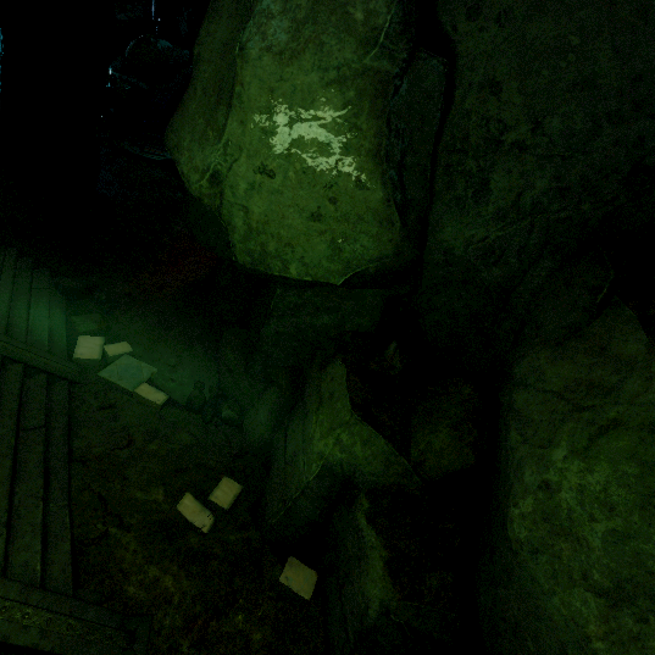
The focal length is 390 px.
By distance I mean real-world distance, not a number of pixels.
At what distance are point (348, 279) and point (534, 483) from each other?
292 centimetres

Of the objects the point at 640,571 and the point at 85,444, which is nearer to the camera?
the point at 640,571

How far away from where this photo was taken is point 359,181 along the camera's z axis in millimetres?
4267

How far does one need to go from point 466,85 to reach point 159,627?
7317 mm

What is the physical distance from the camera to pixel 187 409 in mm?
7458

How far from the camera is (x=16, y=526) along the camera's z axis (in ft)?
15.6

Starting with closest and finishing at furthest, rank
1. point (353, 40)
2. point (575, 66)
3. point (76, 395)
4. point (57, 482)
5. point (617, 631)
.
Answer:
point (617, 631)
point (353, 40)
point (575, 66)
point (57, 482)
point (76, 395)

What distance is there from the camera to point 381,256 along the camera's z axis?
4.80 meters

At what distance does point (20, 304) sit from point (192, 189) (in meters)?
5.10

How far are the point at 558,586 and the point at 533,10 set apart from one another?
5.40m

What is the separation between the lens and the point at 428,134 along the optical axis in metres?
4.26

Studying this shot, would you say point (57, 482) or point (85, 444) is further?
point (85, 444)

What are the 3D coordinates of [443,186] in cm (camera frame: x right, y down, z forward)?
(145, -178, 483)

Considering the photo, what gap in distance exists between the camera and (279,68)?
3.89 m

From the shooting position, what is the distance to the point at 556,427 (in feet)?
12.8

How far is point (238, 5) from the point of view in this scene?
165 inches

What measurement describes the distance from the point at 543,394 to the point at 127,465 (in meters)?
6.00

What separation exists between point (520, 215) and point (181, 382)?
21.7 ft

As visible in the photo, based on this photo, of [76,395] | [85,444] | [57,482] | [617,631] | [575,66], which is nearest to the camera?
[617,631]

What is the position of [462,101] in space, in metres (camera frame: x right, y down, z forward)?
(1.55, -2.60, 4.37)

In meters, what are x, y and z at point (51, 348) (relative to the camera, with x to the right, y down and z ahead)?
(-5.31, 0.38, 7.47)

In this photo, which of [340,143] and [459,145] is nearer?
[340,143]

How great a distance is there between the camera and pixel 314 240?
481 cm
